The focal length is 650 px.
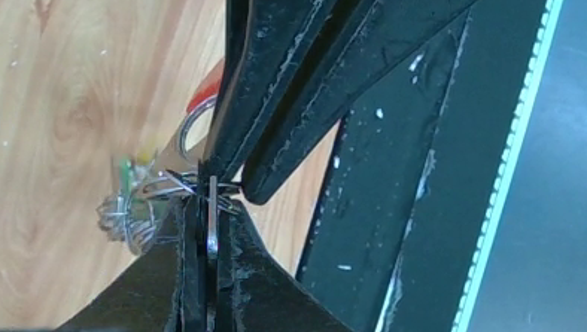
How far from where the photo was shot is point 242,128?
0.423 ft

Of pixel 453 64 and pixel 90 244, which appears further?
pixel 453 64

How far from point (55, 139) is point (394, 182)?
225 millimetres

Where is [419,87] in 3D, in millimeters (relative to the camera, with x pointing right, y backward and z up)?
(83, -449, 54)

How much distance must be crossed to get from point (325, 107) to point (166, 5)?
296 mm

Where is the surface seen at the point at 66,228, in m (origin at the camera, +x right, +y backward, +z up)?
(-0.142, -0.390, -0.039)

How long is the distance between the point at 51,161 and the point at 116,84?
0.206 feet

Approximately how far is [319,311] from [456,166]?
1.281 feet

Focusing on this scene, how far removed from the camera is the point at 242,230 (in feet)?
0.399

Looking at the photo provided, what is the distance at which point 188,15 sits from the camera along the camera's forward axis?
40.0cm

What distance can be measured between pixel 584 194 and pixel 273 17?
0.445 metres

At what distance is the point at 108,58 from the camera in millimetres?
387

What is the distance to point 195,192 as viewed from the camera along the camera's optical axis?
13.6 cm

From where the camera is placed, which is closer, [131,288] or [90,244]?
[131,288]

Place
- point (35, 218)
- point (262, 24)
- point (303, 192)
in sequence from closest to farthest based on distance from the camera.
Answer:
point (262, 24)
point (35, 218)
point (303, 192)

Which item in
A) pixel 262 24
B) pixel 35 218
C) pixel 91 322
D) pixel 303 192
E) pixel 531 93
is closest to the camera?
pixel 91 322

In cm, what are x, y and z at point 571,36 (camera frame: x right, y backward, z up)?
(19.6, -48.0, 9.3)

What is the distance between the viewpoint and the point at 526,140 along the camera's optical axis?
47.8 cm

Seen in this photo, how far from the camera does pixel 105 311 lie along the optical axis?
0.081 metres

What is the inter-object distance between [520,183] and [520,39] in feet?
0.334

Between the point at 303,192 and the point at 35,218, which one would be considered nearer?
the point at 35,218

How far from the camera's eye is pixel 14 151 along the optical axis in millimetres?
375

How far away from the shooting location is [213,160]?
0.448 feet
